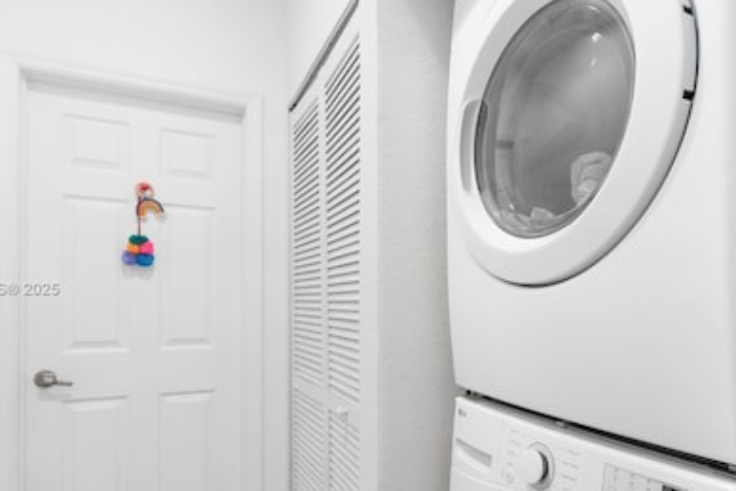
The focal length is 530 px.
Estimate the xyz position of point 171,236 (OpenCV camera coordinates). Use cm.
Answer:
(-75, -3, 214)

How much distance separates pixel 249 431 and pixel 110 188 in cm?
106

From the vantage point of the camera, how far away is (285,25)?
7.52 feet

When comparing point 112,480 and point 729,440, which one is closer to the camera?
point 729,440

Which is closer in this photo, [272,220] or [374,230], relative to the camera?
[374,230]

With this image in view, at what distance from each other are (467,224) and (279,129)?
4.97 ft

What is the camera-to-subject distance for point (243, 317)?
2.18 metres

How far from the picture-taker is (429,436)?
1162 mm

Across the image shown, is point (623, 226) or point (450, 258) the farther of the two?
point (450, 258)

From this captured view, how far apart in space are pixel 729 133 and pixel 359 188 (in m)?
0.97

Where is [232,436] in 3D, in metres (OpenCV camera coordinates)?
(-0.54, 0.78, 2.15)

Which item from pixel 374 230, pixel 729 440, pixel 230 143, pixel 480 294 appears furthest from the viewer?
pixel 230 143

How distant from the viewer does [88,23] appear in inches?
82.0

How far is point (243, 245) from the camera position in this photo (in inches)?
87.0

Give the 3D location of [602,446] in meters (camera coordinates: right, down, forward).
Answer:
(0.31, 0.27, 0.65)

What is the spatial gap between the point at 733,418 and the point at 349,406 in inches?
42.5

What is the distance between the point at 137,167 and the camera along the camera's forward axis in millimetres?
2133

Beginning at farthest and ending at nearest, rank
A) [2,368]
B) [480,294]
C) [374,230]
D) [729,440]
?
[2,368] > [374,230] > [480,294] > [729,440]

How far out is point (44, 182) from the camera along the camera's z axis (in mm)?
2038

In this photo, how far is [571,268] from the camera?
682 mm

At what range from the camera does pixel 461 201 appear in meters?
0.93

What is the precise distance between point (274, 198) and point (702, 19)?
1.82 metres

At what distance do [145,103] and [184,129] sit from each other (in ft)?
0.54
